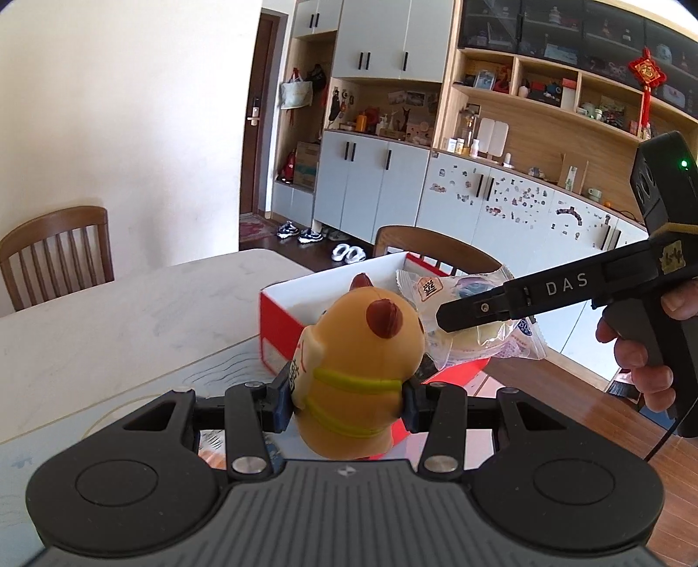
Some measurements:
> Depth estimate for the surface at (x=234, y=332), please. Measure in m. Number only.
0.47
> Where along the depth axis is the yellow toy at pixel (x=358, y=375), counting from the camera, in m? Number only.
0.10
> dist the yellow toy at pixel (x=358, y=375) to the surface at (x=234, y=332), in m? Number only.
0.40
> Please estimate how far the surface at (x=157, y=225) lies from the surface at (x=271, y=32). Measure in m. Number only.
2.60
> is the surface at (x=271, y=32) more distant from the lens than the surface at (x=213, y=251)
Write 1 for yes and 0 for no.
1
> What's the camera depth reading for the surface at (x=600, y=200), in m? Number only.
1.50
